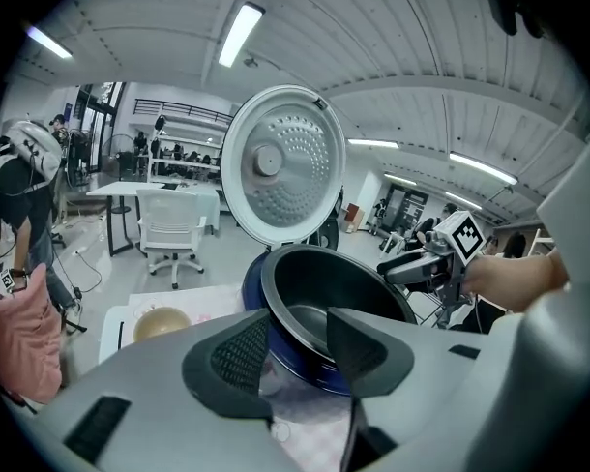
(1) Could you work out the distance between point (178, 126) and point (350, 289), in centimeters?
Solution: approx 378 centimeters
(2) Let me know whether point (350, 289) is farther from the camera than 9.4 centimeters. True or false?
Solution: true
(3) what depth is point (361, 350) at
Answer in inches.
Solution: Around 2 inches.
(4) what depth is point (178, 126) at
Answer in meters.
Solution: Its depth is about 2.04 meters.
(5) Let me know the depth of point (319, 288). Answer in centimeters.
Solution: 22 centimeters.
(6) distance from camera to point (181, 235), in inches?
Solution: Looks like 40 inches.
